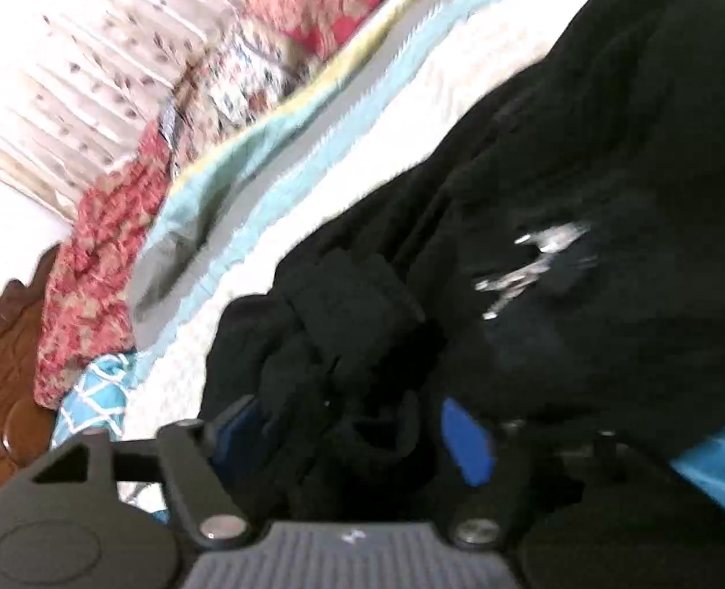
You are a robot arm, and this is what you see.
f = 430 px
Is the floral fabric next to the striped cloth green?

No, the floral fabric there is mainly red.

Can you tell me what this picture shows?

A dark gripper with blue pads is over a rumpled black cloth on a bed, with striped and floral fabrics and a patterned curtain behind it.

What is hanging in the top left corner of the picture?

A pale patterned curtain

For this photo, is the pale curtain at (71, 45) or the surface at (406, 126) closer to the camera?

The surface at (406, 126)

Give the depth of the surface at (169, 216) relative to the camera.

90.2 cm

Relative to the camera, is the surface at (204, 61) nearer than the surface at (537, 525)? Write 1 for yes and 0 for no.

0

